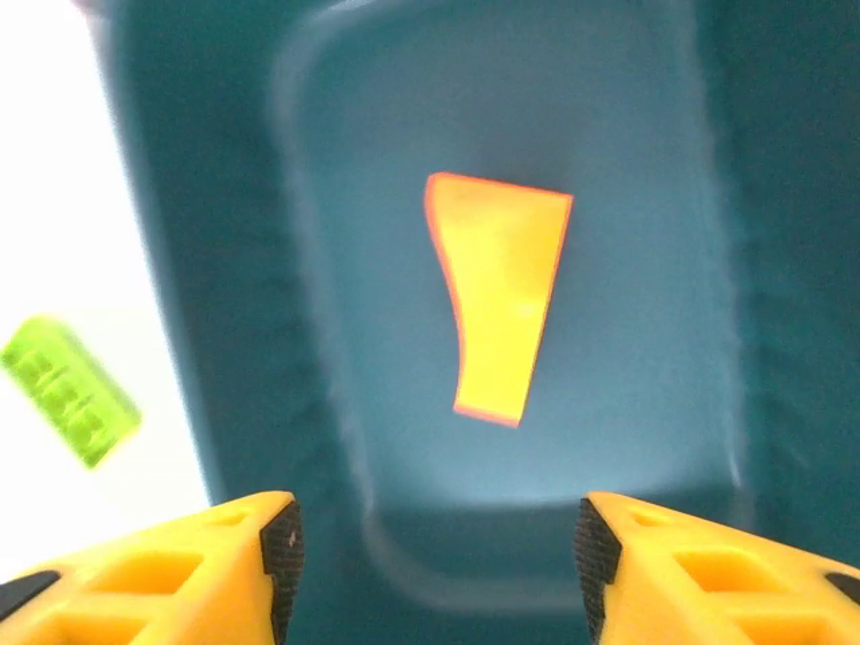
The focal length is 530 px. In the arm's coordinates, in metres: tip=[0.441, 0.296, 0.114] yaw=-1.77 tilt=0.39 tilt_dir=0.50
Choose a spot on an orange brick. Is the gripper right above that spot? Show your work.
Orange brick: at (500, 300)
Going straight down, the gripper lands at: (490, 410)
Error right in the image ≈ 0.002 m
Error up in the image ≈ 0.031 m
Image right, in the arm's axes = (cos(yaw), sin(yaw)) = (cos(-1.77), sin(-1.77)) = (-0.198, -0.980)
Image up, in the arm's axes = (-sin(yaw), cos(yaw)) = (0.980, -0.198)
Move = error right × image right + error up × image up = 0.002 × (-0.198, -0.980) + 0.031 × (0.980, -0.198) = (0.030, -0.008) m
Target = tip + move = (0.441, 0.296) + (0.030, -0.008) = (0.471, 0.288) m
Length of the move = √(0.030² + (-0.008)²) = 0.031 m
Lined up (within 0.02 m)? 0.031 ≥ 0.02, so no
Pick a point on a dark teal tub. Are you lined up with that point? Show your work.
Dark teal tub: at (659, 405)
Going straight down, the gripper lands at: (490, 410)
Error right in the image ≈ 0.050 m
Error up in the image ≈ -0.005 m
Image right, in the arm's axes = (cos(yaw), sin(yaw)) = (cos(-1.77), sin(-1.77)) = (-0.198, -0.980)
Image up, in the arm's axes = (-sin(yaw), cos(yaw)) = (0.980, -0.198)
Move = error right × image right + error up × image up = 0.050 × (-0.198, -0.980) + (-0.005) × (0.980, -0.198) = (-0.015, -0.048) m
Target = tip + move = (0.441, 0.296) + (-0.015, -0.048) = (0.426, 0.248) m
Length of the move = √((-0.015)² + (-0.048)²) = 0.050 m
Lined up (within 0.02 m)? 0.050 ≥ 0.02, so no
